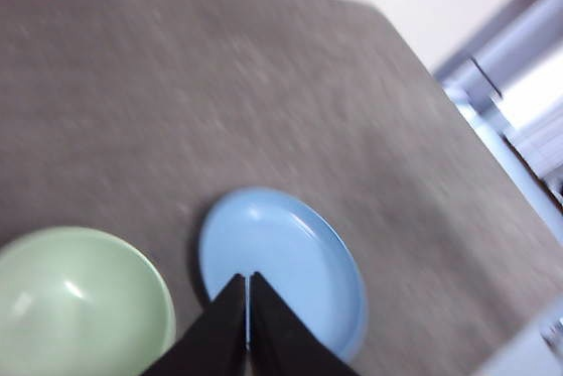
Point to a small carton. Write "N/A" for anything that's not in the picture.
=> N/A
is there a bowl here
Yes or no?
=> yes
